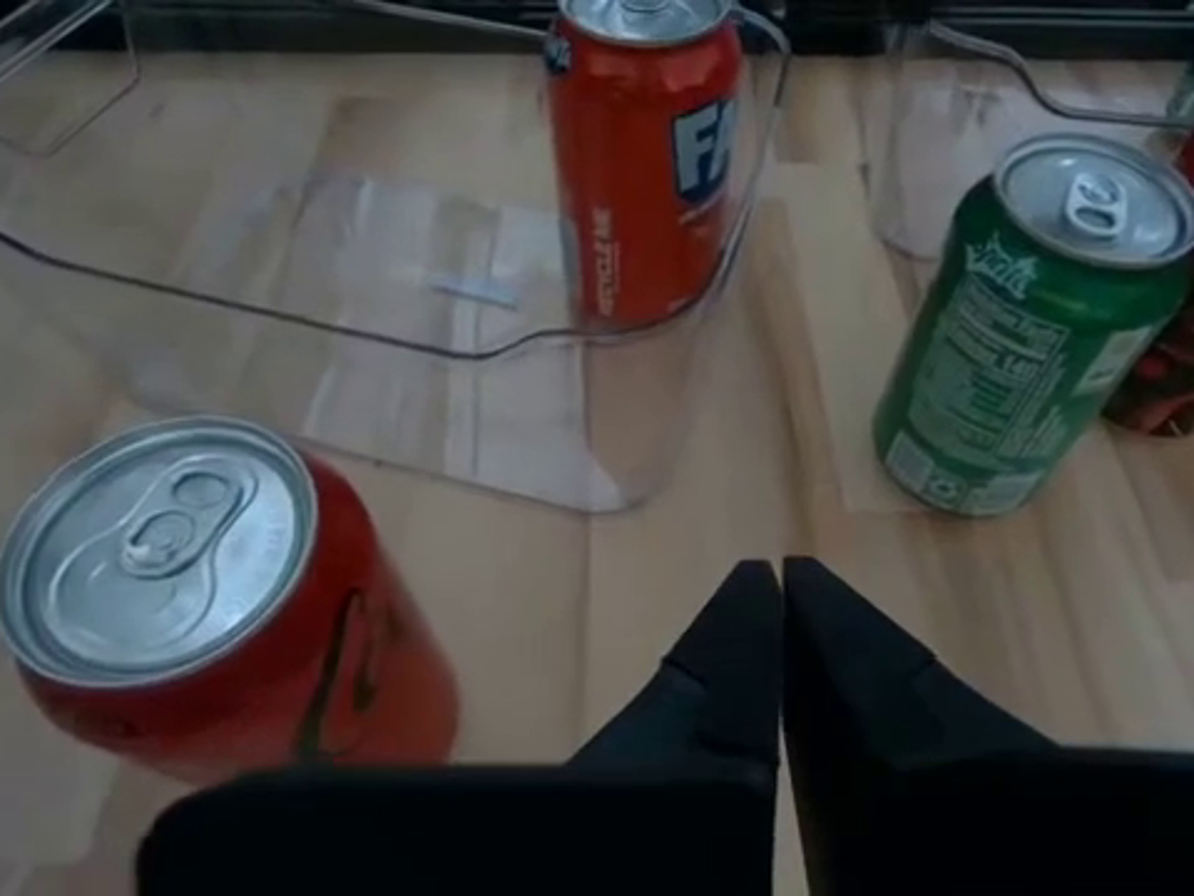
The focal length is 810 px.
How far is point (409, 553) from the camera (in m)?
0.283
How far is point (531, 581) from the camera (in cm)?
27.8
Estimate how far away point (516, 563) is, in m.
0.282
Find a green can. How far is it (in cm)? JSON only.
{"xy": [1031, 309], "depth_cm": 21.6}
